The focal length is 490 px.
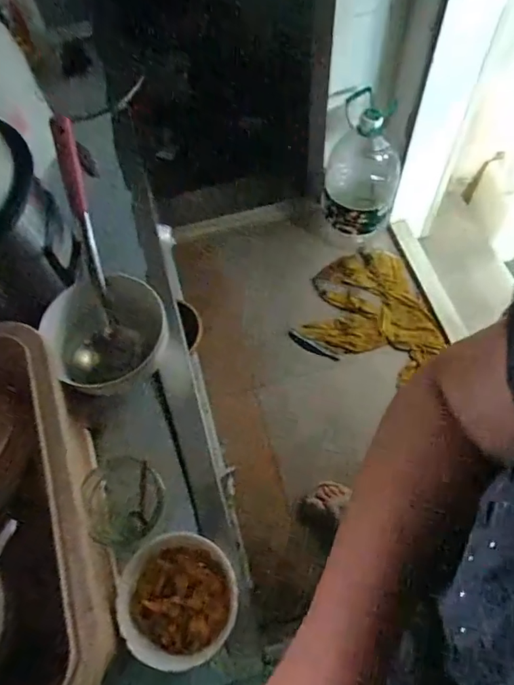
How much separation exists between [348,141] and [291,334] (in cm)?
57.4

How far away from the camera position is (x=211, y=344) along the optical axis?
1.44m

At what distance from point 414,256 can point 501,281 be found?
40.6 centimetres

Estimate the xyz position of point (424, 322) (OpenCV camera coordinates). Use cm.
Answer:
(51.0, -6.1, 151.2)

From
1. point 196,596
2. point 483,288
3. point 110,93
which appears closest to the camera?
point 196,596

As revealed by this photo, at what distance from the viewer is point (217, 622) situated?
18.77 inches

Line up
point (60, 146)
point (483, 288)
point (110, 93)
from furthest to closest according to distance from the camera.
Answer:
point (483, 288)
point (110, 93)
point (60, 146)

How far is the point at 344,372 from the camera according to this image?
1.48 m

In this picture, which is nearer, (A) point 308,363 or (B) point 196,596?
(B) point 196,596

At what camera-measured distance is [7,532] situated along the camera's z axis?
0.42m

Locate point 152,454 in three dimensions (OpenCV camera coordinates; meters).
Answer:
(-0.132, 0.141, 0.626)

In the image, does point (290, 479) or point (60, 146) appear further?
point (290, 479)

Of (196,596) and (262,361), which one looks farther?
(262,361)

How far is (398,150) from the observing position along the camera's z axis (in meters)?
1.45

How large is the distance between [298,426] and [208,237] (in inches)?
26.40

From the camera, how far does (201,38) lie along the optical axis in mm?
1235

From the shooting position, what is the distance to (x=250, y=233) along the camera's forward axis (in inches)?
62.82

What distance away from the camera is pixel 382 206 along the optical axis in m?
1.52

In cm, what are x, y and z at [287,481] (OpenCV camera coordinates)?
(8.8, 40.8, 145.0)

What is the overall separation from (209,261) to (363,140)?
575 mm

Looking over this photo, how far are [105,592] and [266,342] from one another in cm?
105.2

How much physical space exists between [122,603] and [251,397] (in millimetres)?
974

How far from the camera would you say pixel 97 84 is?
2.958ft
